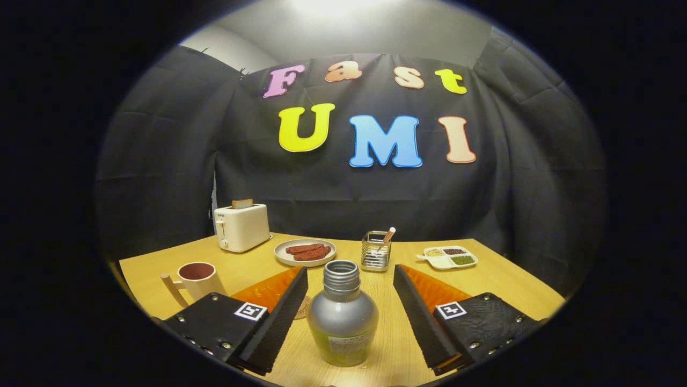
Going straight from the point at x=266, y=319 to the white toaster at x=241, y=227 covers 54 cm.
Of the white toaster at x=241, y=227 and the point at x=390, y=73, the one in front from the camera's view is the white toaster at x=241, y=227.
The depth of the point at x=404, y=322 is 20 cm.
The camera sees the point at x=410, y=188 at a depth of 73 cm.
Seen from the camera, of the point at x=266, y=319 and the point at x=418, y=265 the further one is the point at x=418, y=265.
